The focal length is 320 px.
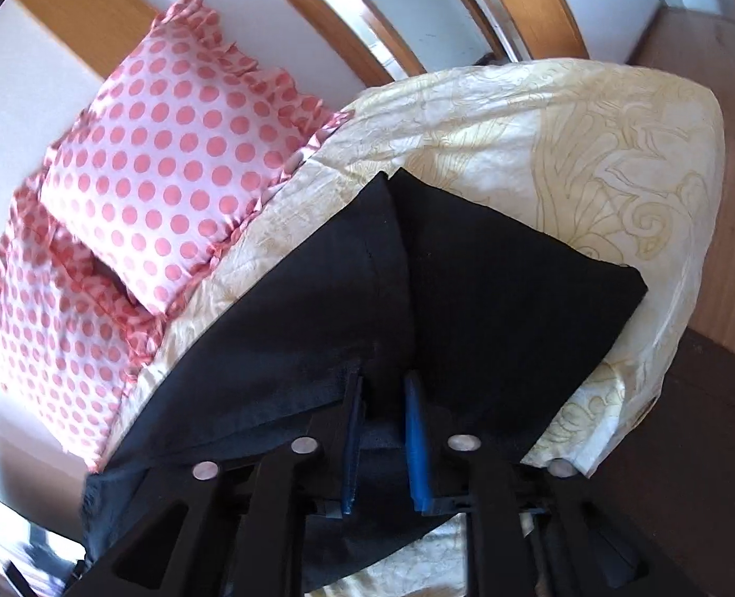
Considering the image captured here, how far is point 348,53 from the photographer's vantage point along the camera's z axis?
1.738 ft

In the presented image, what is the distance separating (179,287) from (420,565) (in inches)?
18.76

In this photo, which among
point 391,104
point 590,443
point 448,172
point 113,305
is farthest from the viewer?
point 113,305

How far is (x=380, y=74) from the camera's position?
0.573 meters

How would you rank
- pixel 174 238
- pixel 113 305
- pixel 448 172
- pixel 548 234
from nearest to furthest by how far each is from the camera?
pixel 548 234, pixel 448 172, pixel 174 238, pixel 113 305

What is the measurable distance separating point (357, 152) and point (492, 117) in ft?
0.486

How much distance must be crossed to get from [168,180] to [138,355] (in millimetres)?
277

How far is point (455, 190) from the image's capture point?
17.7 cm

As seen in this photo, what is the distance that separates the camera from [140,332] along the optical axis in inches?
17.66

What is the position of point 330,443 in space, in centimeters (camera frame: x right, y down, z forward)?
(-1.0, 3.8, 7.9)

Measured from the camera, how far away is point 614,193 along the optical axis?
0.354ft

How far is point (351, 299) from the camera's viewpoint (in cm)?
16.3

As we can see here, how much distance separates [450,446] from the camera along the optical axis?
0.242 ft

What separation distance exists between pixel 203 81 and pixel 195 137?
0.089 metres

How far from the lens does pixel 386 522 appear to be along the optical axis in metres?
0.097

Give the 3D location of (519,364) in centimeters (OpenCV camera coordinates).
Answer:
(5.1, 2.2, 10.0)

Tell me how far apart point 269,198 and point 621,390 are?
0.434 metres

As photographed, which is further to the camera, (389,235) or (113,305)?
(113,305)

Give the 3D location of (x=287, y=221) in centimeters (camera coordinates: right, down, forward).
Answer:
(-8.1, -7.7, 31.5)

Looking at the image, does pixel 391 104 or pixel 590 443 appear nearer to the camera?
pixel 590 443

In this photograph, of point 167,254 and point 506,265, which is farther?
point 167,254

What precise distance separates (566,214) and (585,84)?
12.7 centimetres

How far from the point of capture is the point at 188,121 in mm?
344
